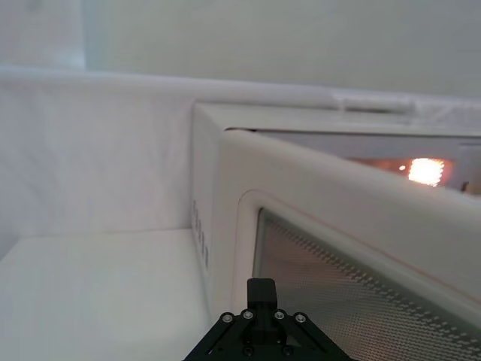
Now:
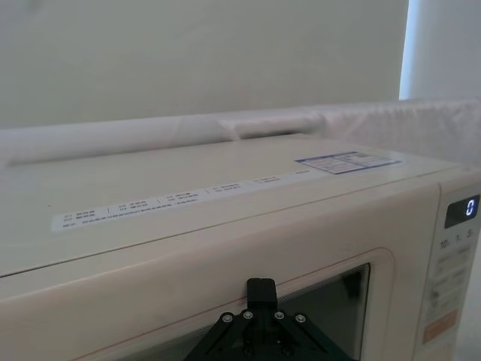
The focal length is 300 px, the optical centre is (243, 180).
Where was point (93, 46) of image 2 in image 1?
[247, 28]
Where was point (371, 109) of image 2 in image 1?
[457, 103]
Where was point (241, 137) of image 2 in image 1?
[345, 108]
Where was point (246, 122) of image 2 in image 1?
[351, 98]
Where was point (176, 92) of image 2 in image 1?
[296, 69]
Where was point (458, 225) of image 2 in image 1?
out of view
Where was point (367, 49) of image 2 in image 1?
[462, 50]
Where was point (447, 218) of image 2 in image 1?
out of view
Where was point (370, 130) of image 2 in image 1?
[453, 121]
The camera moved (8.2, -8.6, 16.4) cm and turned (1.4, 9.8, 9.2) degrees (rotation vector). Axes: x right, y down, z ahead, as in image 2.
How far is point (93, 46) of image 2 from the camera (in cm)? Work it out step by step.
Same point in image 1: (247, 28)
Lens distortion: small
Corrected for the turn = (247, 28) rotated by (-1.4, -9.8, -9.2) degrees = (172, 40)
Disparity in x = 172 - 93 = 79 px
Pixels from centre = 172 - 243 = -71 px
Depth = (focal length · move right - pixels from centre · move ahead) / disparity = (300 · 8.2 - (-71) · 16.4) / 79 = (2460 - (-1164.4)) / 79 = 3624.4 / 79 = 45.9 cm
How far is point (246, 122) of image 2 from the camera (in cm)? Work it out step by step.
Same point in image 1: (351, 98)
Lens distortion: small
Corrected for the turn = (351, 98) rotated by (-1.4, -9.8, -9.2) degrees = (283, 98)
Disparity in x = 283 - 246 = 37 px
Pixels from centre = 283 - 243 = 40 px
Depth = (focal length · move right - pixels from centre · move ahead) / disparity = (300 · 8.2 - 40 · 16.4) / 37 = (2460 - 656) / 37 = 1804 / 37 = 48.8 cm
